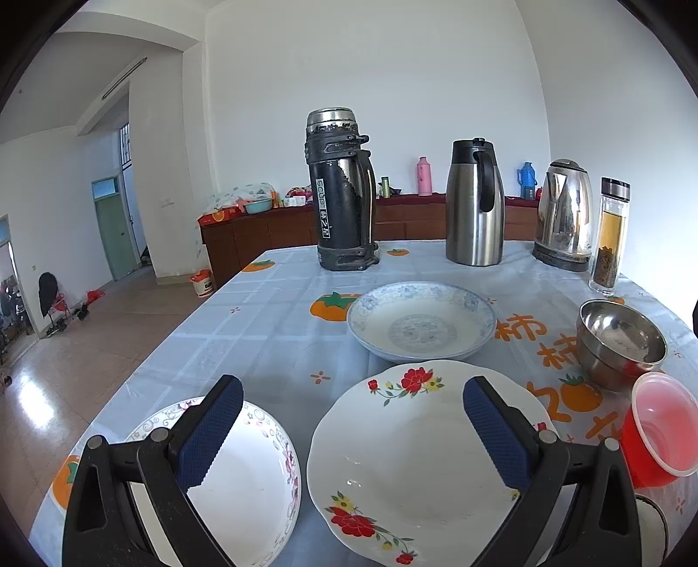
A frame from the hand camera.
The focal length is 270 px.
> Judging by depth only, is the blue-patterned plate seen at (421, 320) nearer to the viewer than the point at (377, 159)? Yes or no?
yes
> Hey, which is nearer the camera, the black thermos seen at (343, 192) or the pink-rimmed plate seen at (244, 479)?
pink-rimmed plate
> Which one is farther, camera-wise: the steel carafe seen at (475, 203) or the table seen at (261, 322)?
steel carafe
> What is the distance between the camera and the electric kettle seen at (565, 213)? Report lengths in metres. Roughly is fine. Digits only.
0.43
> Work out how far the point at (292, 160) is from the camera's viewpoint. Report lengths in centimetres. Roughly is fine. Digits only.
236
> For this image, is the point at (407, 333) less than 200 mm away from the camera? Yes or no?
no
